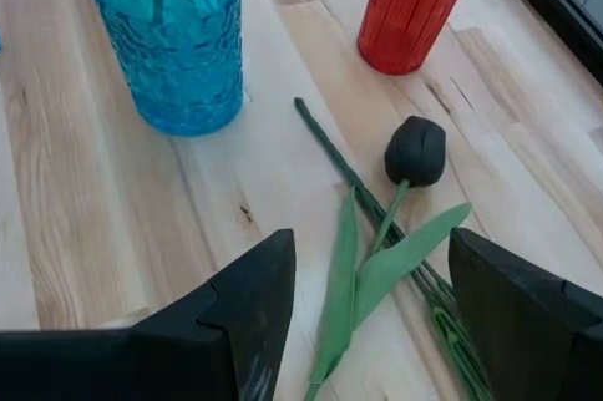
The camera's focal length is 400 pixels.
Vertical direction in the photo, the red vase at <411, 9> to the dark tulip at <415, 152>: down.
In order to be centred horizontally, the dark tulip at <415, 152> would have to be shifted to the left.
